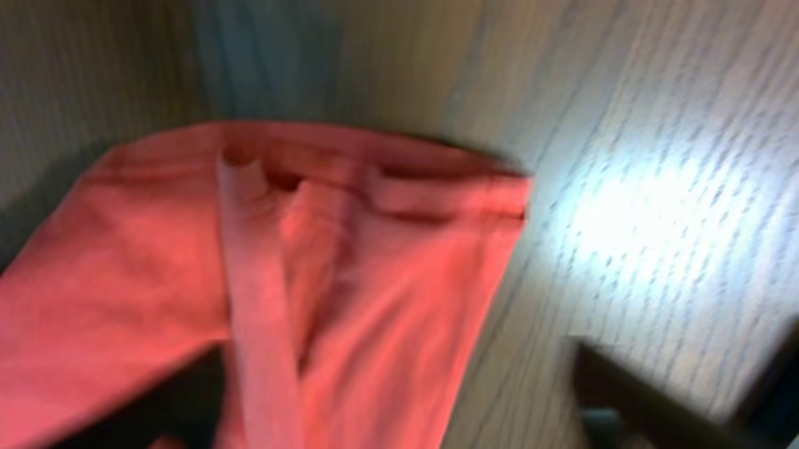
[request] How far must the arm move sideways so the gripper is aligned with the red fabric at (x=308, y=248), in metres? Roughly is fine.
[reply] left by 0.04
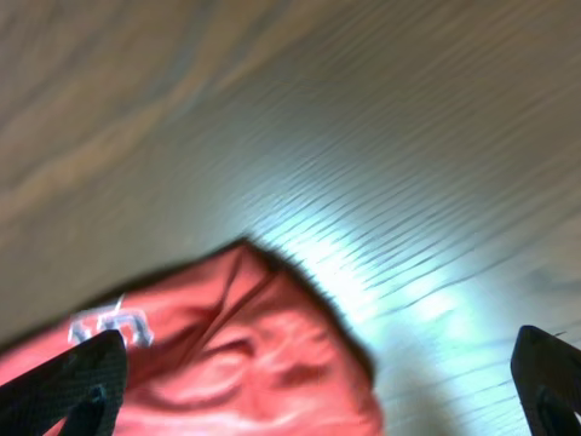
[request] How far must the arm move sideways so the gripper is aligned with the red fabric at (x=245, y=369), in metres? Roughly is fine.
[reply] left by 0.04
